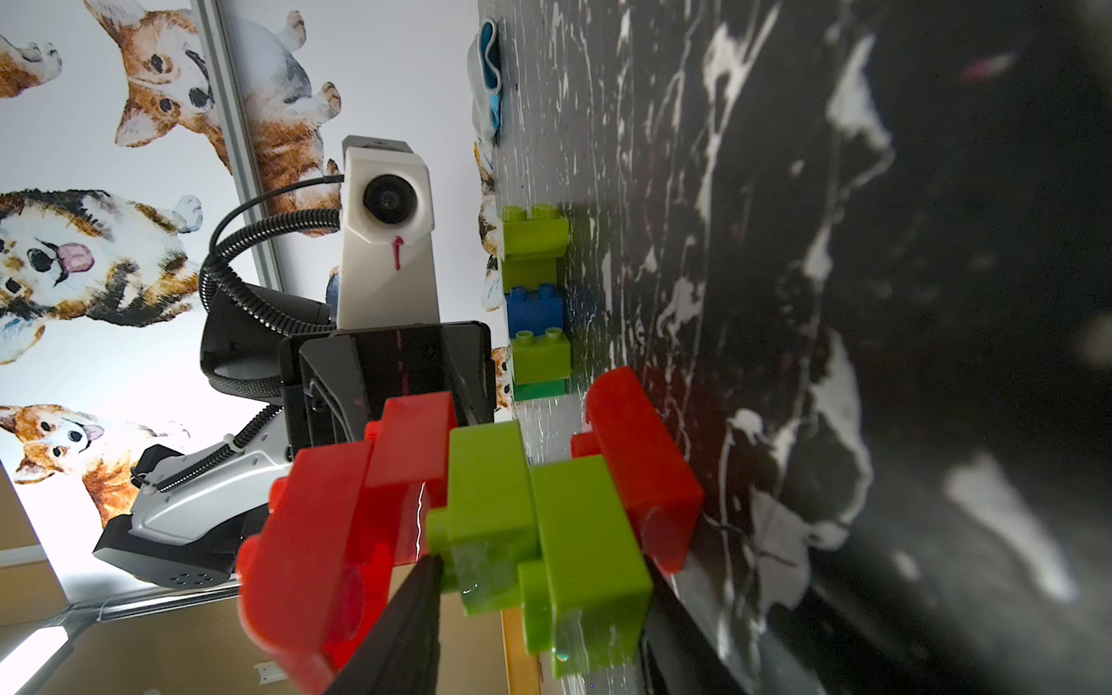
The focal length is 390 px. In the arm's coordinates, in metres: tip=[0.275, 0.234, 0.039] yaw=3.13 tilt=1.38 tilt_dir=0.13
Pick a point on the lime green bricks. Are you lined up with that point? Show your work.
Lime green bricks: at (560, 540)
Where the gripper would land, going straight down: (542, 575)
Error right in the picture ≈ 0.007 m
Error up in the picture ≈ 0.024 m
Picture right, in the arm's axes = (cos(yaw), sin(yaw)) = (cos(3.13), sin(3.13)) = (-1.000, 0.012)
Picture up, in the arm's axes = (-sin(yaw), cos(yaw)) = (-0.012, -1.000)
Move = error right × picture right + error up × picture up = 0.007 × (-1.000, 0.012) + 0.024 × (-0.012, -1.000) = (-0.007, -0.024) m
Goal = tip + move = (0.275, 0.234) + (-0.007, -0.024) = (0.268, 0.210) m
Distance to move = √((-0.007)² + (-0.024)²) = 0.025 m
Lined up (within 0.02 m)? 0.025 ≥ 0.02, so no
